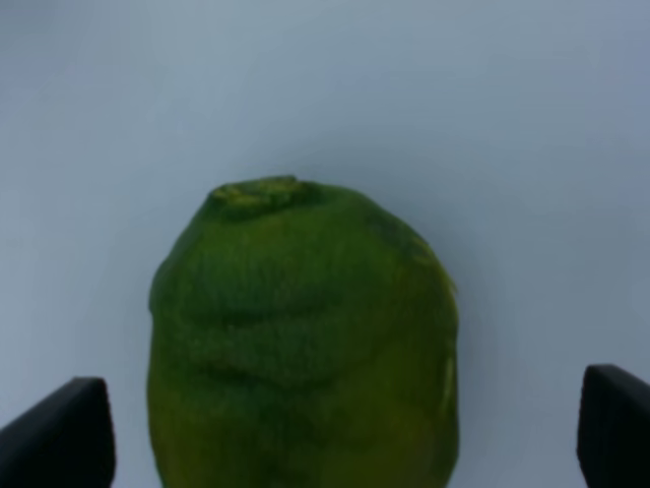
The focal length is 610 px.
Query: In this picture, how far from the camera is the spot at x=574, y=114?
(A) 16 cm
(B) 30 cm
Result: (A) 16 cm
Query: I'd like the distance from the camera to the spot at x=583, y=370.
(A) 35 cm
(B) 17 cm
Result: (B) 17 cm
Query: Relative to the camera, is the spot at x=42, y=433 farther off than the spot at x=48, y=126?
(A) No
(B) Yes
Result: (A) No
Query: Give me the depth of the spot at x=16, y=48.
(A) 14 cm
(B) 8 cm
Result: (A) 14 cm
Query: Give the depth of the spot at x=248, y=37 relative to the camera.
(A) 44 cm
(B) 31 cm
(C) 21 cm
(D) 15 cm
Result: (D) 15 cm
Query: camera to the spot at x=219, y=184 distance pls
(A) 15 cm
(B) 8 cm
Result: (A) 15 cm
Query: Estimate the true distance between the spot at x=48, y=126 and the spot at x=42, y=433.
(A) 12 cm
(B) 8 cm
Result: (B) 8 cm
